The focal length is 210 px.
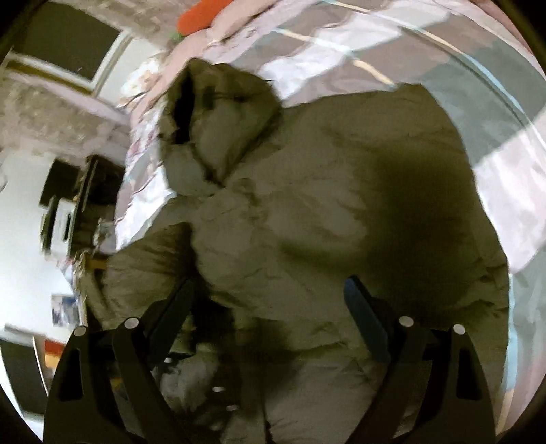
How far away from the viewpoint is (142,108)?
3.033ft

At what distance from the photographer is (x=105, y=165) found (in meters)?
1.463

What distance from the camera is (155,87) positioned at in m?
0.850

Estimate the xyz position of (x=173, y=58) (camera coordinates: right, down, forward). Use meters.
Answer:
(-0.527, -0.899, 0.805)

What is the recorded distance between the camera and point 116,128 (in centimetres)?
121.5

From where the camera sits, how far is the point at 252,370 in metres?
0.170

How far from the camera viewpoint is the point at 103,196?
1.568m

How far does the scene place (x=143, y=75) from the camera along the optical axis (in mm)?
776

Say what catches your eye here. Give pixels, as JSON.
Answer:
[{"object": "orange cushion", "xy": [200, 14]}, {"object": "olive puffy hooded jacket", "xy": [324, 205]}, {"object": "carried sleeve", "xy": [146, 259]}, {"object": "dark window", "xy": [68, 41]}]

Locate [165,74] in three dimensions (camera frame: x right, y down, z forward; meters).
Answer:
(-0.556, -0.788, 0.819)

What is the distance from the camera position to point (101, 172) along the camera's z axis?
1.425 m
